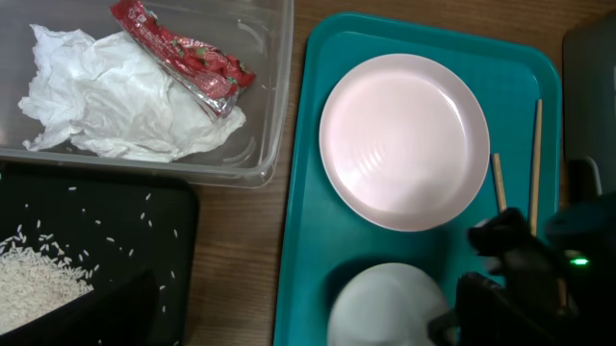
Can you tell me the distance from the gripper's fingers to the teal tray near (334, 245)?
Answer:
23.4 centimetres
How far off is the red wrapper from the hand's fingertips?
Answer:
24.8 centimetres
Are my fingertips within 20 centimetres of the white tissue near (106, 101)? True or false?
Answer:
false
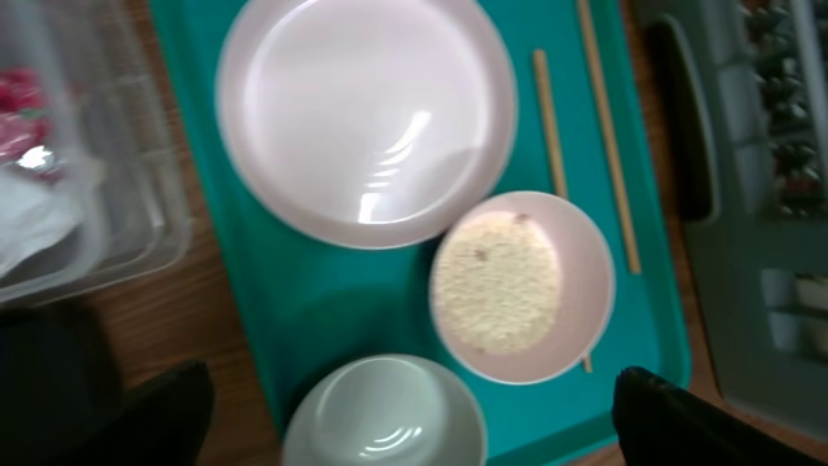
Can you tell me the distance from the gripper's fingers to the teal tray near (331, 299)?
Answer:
19.7 centimetres
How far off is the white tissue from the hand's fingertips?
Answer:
25.9 centimetres
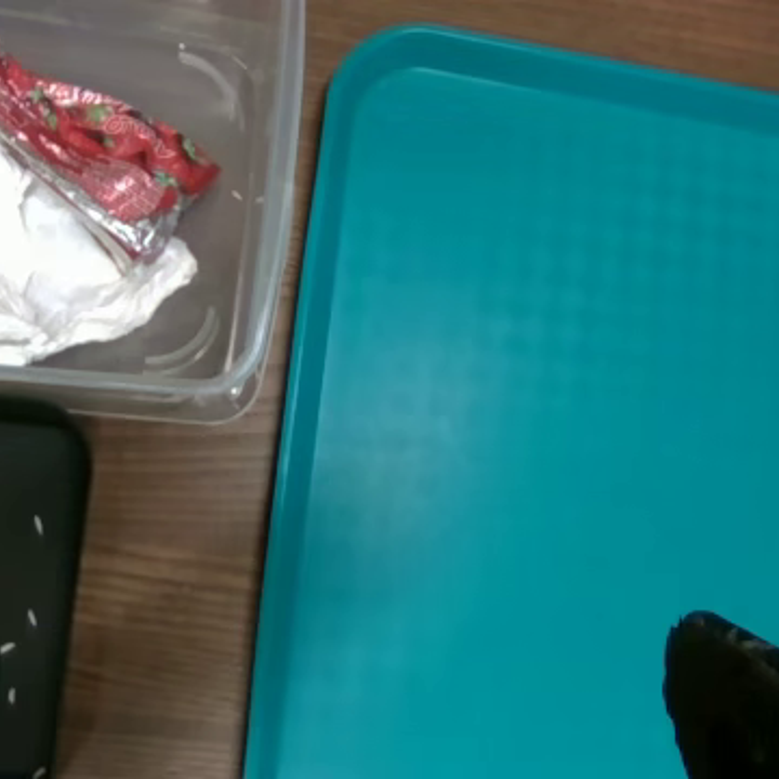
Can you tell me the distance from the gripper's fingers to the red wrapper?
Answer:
24.8 centimetres
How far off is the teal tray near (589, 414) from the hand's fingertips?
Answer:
27.9 centimetres
